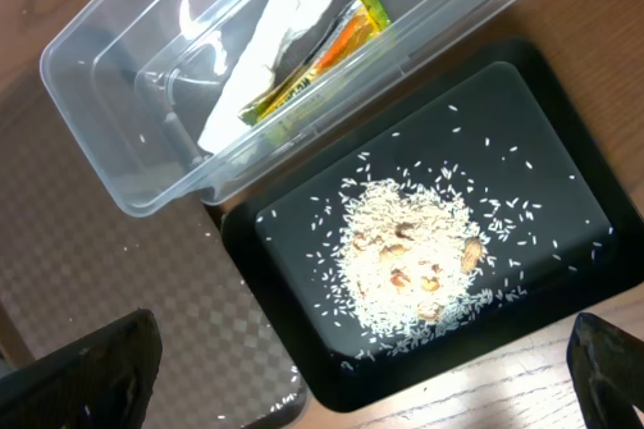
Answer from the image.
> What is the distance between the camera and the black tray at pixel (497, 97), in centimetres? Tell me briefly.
Depth: 30.6 cm.
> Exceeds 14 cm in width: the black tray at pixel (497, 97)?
Yes.
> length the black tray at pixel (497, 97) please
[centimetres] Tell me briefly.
28.3 cm, roughly.
